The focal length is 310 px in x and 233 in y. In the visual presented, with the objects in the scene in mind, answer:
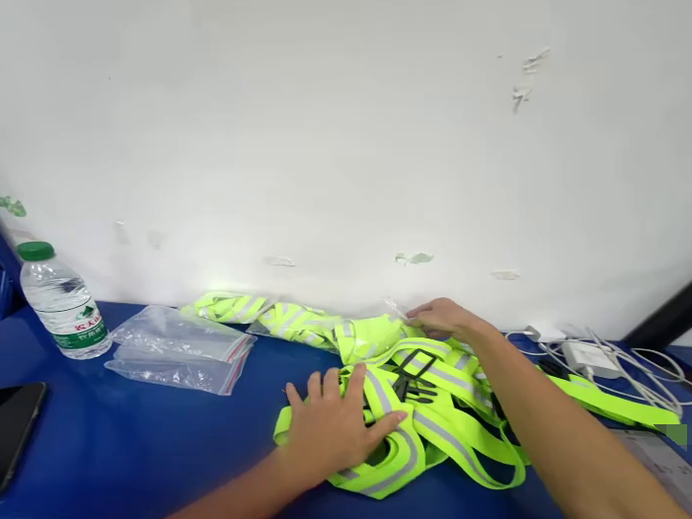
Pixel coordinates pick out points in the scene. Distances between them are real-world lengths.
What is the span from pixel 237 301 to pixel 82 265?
1.046 feet

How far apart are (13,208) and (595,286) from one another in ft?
3.413

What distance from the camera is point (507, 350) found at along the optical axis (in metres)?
0.357

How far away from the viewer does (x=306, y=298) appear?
54.4cm

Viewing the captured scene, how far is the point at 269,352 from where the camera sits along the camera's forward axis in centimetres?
48.1

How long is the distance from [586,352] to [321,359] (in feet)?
1.411

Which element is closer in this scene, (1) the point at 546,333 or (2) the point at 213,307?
(2) the point at 213,307

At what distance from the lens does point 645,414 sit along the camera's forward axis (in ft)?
1.394

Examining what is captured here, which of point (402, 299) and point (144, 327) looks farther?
point (402, 299)

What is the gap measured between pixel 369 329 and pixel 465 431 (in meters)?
0.195

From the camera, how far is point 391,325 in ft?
1.592

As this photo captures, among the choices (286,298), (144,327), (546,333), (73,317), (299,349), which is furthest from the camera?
(546,333)

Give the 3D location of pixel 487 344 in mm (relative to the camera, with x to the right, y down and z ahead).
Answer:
(160, 131, 373)

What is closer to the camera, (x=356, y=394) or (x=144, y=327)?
(x=356, y=394)

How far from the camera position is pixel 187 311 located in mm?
472

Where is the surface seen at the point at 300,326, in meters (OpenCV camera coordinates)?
(-0.073, 0.141, 0.477)

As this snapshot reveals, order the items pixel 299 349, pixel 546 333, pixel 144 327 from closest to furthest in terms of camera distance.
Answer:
pixel 144 327 → pixel 299 349 → pixel 546 333

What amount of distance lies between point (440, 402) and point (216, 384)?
0.905ft

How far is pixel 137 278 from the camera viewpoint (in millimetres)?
521

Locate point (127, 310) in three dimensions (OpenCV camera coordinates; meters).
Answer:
(-0.454, 0.137, 0.569)

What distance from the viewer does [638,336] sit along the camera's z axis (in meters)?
0.647

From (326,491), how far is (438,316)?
0.974 feet

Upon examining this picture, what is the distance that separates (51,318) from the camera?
0.323 metres
